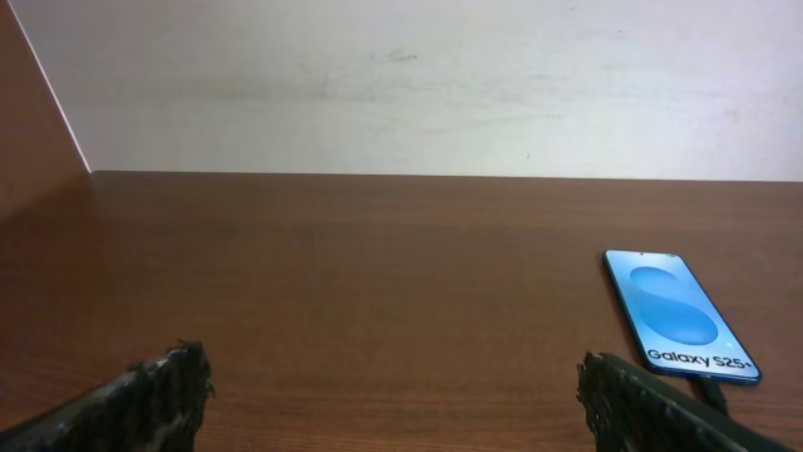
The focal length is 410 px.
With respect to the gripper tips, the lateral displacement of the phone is 22.4 cm to the right.
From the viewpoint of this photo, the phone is 31.6 cm away.
